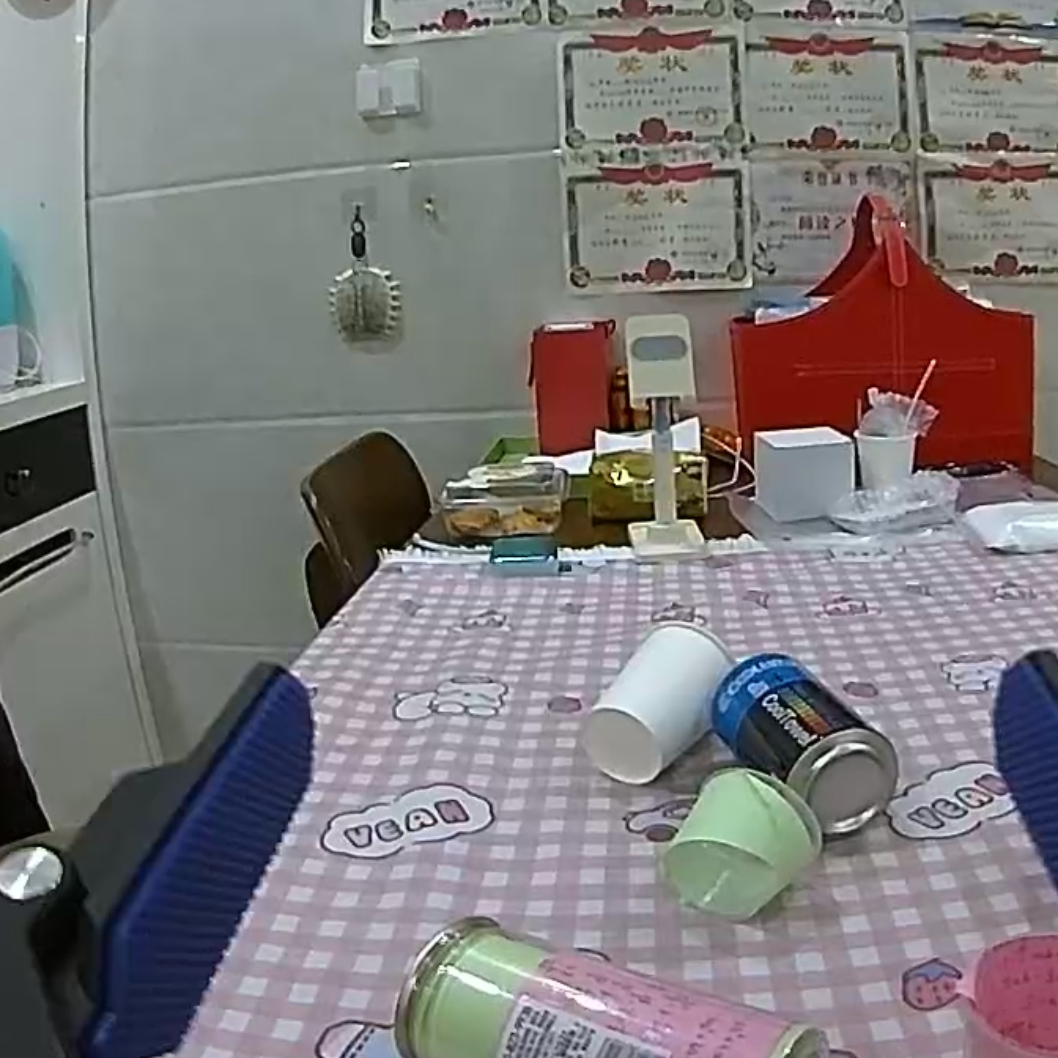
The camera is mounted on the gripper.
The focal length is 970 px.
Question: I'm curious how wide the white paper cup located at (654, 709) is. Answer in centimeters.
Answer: approximately 6 centimeters

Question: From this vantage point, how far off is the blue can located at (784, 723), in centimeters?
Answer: approximately 47 centimeters

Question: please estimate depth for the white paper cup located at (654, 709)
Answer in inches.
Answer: approximately 20 inches

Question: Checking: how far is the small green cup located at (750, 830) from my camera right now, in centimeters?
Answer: approximately 39 centimeters

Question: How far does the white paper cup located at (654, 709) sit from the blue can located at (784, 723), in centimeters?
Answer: approximately 8 centimeters

